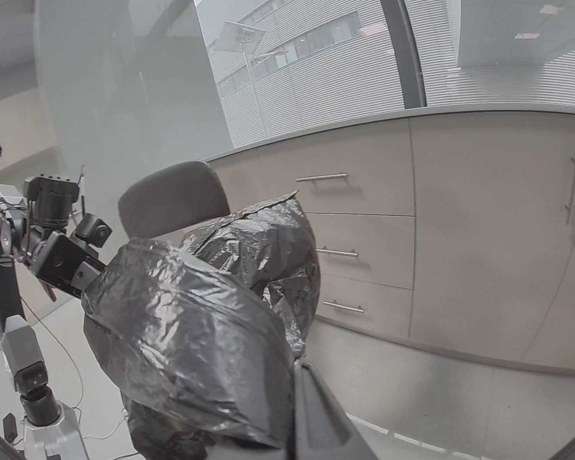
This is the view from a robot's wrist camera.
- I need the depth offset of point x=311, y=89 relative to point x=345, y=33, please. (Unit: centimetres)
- 26.1 cm.
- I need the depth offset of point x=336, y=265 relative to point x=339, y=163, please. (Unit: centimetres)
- 16.5 cm.
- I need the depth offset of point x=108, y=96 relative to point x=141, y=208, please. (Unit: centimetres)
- 36.8 cm.
